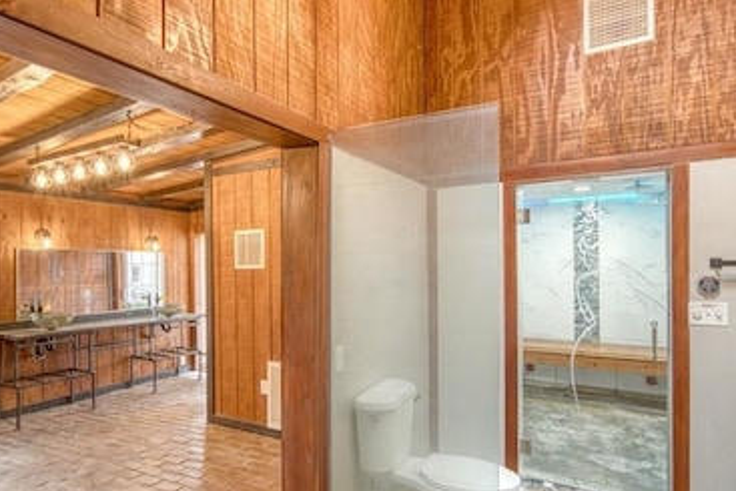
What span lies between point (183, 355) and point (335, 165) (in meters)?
5.50

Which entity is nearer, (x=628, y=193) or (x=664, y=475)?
(x=664, y=475)

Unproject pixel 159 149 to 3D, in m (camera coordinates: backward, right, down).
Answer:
(-3.90, -1.75, -0.79)

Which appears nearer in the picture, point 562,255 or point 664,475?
point 664,475

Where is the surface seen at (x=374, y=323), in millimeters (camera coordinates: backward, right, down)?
(-2388, 17, 397)

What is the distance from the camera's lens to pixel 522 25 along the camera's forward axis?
3.18 meters

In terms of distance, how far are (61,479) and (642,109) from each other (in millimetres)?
4449

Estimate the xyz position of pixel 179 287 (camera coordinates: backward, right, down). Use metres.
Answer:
(-6.75, -2.76, 0.62)

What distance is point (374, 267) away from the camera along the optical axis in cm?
239

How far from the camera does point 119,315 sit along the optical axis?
19.0 ft

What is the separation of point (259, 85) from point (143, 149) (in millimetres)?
2367

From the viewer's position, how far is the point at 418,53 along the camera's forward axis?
3.37 m

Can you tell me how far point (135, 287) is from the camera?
6096 mm

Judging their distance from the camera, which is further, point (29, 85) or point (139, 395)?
point (139, 395)

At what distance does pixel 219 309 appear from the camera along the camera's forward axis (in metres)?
4.59

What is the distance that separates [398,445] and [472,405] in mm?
431

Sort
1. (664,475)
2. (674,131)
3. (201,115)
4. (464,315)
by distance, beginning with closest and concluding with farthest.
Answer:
(201,115), (464,315), (674,131), (664,475)

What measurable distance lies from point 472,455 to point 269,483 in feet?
5.80

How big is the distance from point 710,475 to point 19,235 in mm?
6132

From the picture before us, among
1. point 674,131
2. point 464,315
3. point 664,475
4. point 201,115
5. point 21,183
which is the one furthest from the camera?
point 21,183

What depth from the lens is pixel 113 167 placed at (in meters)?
3.91

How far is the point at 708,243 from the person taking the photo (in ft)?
8.81

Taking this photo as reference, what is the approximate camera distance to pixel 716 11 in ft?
8.98
